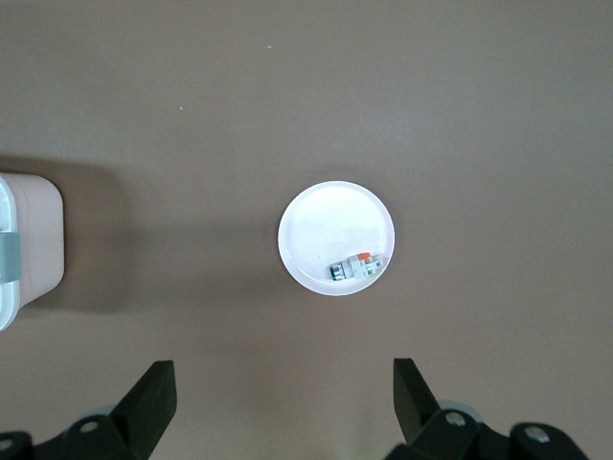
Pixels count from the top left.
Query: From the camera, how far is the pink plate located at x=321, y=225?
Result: 23.6 inches
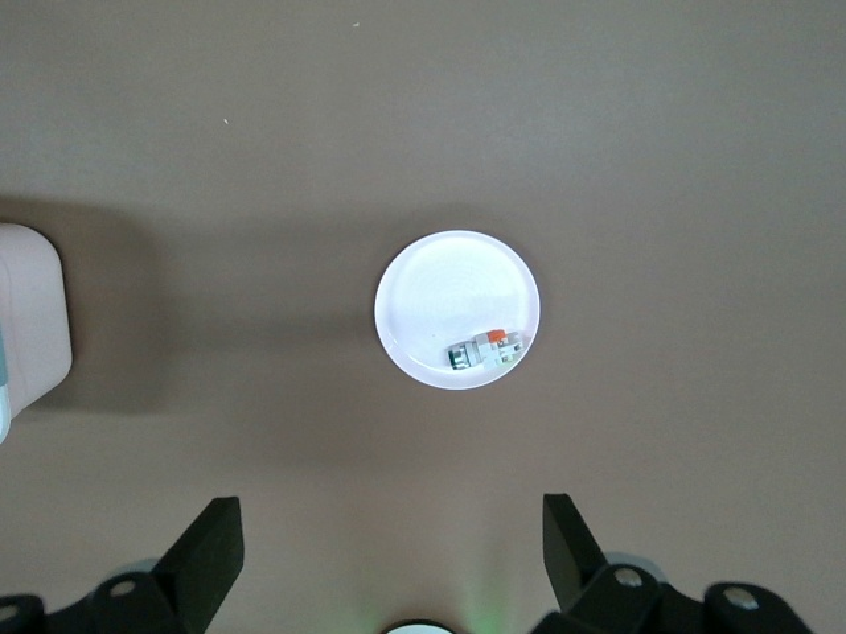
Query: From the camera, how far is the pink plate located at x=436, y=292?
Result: 22.9 inches
